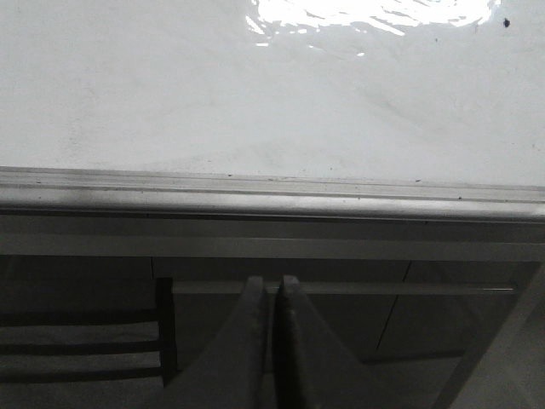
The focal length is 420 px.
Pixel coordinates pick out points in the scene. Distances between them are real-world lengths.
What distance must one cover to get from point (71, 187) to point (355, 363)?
194 millimetres

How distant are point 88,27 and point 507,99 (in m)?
0.25

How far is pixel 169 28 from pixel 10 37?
8.5 cm

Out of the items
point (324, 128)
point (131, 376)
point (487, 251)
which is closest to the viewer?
point (324, 128)

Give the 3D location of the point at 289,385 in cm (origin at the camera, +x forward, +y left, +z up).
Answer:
(7.6, -0.3, -3.6)

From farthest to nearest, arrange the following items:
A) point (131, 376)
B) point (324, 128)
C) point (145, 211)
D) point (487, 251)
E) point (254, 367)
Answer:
point (131, 376) → point (487, 251) → point (324, 128) → point (145, 211) → point (254, 367)

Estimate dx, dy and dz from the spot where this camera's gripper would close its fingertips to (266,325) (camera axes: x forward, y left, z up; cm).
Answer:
(-2.9, 0.1, 0.4)

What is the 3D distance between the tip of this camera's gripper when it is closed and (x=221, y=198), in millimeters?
120

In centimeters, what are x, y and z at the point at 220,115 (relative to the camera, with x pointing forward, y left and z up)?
(24.0, 3.0, 4.1)

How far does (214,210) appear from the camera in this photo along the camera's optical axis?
22.8cm

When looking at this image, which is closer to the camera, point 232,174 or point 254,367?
point 254,367

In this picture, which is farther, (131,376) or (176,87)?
(131,376)

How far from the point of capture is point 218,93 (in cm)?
24.1

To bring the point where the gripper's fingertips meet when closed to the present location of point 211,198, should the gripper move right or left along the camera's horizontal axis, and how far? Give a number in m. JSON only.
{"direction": "left", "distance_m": 0.033}

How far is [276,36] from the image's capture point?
247 mm

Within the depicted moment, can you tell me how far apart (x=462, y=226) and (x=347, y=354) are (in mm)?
202

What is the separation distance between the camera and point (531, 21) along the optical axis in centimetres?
26.6

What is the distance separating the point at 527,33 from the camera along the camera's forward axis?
26.5 centimetres

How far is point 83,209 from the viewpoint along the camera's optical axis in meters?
0.22

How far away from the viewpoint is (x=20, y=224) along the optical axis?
0.23m

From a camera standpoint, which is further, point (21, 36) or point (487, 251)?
point (487, 251)

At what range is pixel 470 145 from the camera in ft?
0.84

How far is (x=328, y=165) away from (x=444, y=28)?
0.11 metres

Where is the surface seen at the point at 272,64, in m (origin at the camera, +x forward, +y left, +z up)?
(0.246, 0.000, 0.072)

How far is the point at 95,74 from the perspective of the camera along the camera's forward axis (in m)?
0.23

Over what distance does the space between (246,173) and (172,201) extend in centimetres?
4.4

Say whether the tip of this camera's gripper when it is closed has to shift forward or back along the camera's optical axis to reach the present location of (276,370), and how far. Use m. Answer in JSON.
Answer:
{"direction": "back", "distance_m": 0.019}
